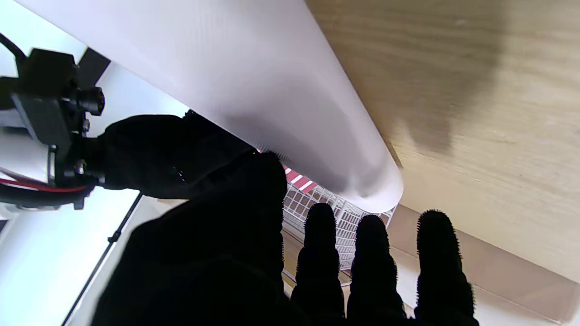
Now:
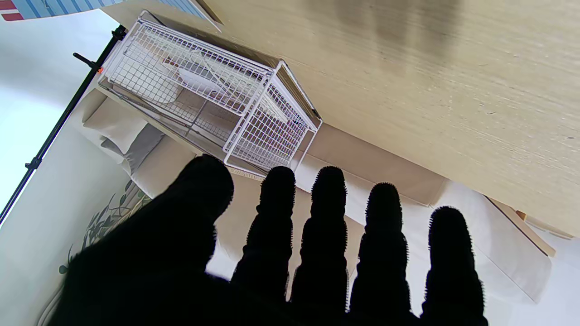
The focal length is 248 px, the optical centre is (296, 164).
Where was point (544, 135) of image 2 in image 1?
out of view
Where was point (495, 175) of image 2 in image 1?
out of view
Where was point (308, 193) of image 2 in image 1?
hidden
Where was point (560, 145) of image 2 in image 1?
out of view
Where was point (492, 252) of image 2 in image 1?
out of view
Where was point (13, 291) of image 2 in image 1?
out of view
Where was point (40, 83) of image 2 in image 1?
hidden
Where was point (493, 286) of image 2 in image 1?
out of view
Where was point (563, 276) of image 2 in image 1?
out of view
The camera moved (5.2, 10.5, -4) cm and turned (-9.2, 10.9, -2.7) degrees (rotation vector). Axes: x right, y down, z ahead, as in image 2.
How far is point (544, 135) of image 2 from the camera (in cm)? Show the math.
In image 1: out of view, so can't triangulate
Depth ≈ 19.2 cm
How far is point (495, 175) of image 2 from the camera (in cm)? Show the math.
In image 1: out of view, so can't triangulate
Depth ≈ 30.5 cm
